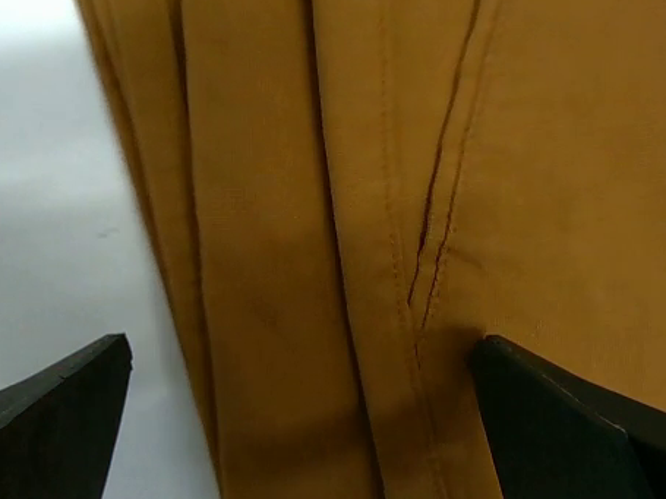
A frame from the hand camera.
- Judge whether point x=335, y=135 lies more than 60 millimetres away from the camera. Answer in JSON.
- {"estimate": true}
- how far point x=123, y=128 from point x=111, y=6
Give it in mm. Answer in JSON.
- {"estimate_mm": 29}
- How much is the distance from point x=612, y=136 to point x=584, y=362, in mm? Answer in JSON.
- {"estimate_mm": 59}
- need distance point x=201, y=341 to point x=43, y=269
Give it in mm. Answer in JSON.
- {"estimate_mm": 51}
- the camera and point x=584, y=362 more than 80 millimetres apart? Answer in JSON.
- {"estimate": true}
- Please verify whether the lens is less than 330 millimetres from point x=612, y=136. Answer in JSON.
- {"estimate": true}
